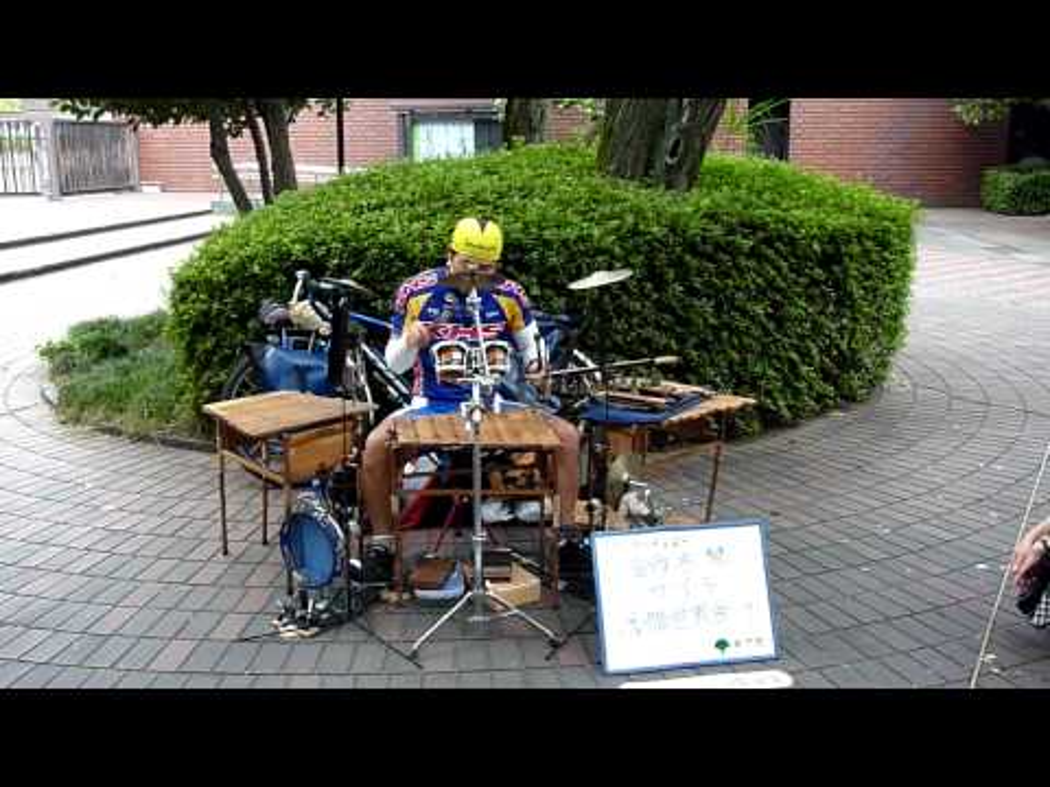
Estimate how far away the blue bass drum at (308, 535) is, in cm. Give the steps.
Endpoints: (312, 492), (312, 589)
Actual size ~ 37.4 cm
Size in pixels = 589 - 492 = 97 px
Focal length ~ 1040 px
Distance = focal length * actual size / size in pixels = 1040 * 37.4 / 97 = 401.0 cm
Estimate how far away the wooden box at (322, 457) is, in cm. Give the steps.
Endpoints: (282, 462), (352, 445)
Actual size ~ 31.2 cm
Size in pixels = sqrt((352 - 282)**2 + (462 - 445)**2) = 72 px
Distance = focal length * actual size / size in pixels = 1040 * 31.2 / 72 = 450.7 cm
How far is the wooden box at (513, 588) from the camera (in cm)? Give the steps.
Endpoints: (485, 585), (540, 585)
Actual size ~ 22.7 cm
Size in pixels = 540 - 485 = 55 px
Distance = focal length * actual size / size in pixels = 1040 * 22.7 / 55 = 429.2 cm
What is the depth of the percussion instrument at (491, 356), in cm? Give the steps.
Endpoints: (475, 355), (511, 355)
Actual size ~ 15.8 cm
Size in pixels = 511 - 475 = 36 px
Distance = focal length * actual size / size in pixels = 1040 * 15.8 / 36 = 456.4 cm
